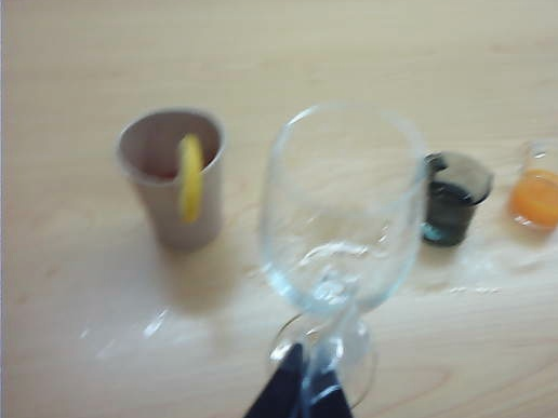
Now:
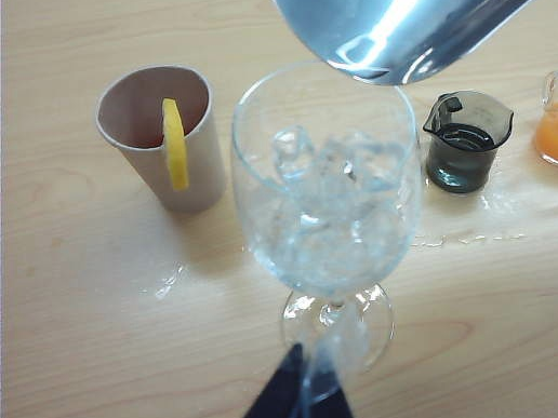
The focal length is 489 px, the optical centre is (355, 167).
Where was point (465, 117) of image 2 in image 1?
[448, 176]
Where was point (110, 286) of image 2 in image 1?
[102, 317]
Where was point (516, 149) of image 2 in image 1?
[492, 210]
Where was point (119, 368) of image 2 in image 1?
[106, 399]
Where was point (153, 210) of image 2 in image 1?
[149, 246]
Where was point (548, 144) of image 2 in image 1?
[522, 206]
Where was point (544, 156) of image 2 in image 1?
[518, 217]
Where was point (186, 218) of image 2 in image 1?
[181, 255]
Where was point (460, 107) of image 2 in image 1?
[444, 167]
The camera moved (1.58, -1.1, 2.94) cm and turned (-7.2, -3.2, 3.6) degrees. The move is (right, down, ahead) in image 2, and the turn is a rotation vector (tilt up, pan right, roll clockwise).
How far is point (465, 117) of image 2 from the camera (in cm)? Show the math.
Same point in image 1: (448, 176)
Lens distortion: small
Without the rotation = (448, 176) rotated by (7.2, 3.2, -3.6) degrees = (476, 107)
Disparity in x = 476 - 465 = 11 px
Pixels from centre = 476 - 355 = 121 px
Depth = (focal length * move right - pixels from centre * move ahead) / disparity = (489 * 1.58 - 121 * 2.94) / 11 = (772.62 - 355.74) / 11 = 416.88 / 11 = 37.9 cm
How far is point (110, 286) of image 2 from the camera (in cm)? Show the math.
Same point in image 1: (102, 317)
Lens distortion: small
Without the rotation = (102, 317) rotated by (7.2, 3.2, -3.6) degrees = (150, 263)
Disparity in x = 150 - 110 = 40 px
Pixels from centre = 150 - 355 = -205 px
Depth = (focal length * move right - pixels from centre * move ahead) / disparity = (489 * 1.58 - (-205) * 2.94) / 40 = (772.62 - (-602.7)) / 40 = 1375.32 / 40 = 34.4 cm
